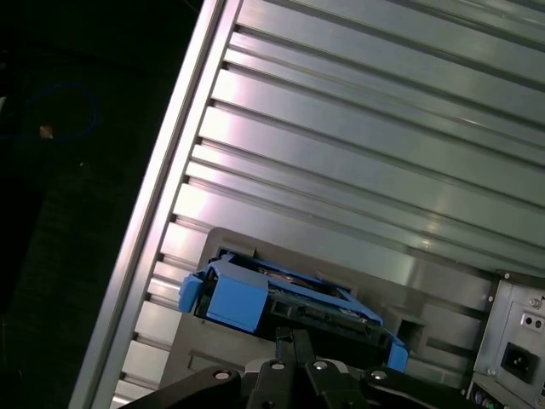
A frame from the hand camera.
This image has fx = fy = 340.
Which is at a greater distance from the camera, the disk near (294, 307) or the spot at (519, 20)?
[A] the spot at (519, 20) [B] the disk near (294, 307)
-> A
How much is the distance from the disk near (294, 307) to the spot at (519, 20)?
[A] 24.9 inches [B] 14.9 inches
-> B
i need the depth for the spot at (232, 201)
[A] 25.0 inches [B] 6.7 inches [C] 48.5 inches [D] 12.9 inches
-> D
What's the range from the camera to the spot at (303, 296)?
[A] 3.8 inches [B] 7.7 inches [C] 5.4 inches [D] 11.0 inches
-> B
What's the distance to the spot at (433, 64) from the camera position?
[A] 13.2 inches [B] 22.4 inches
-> A
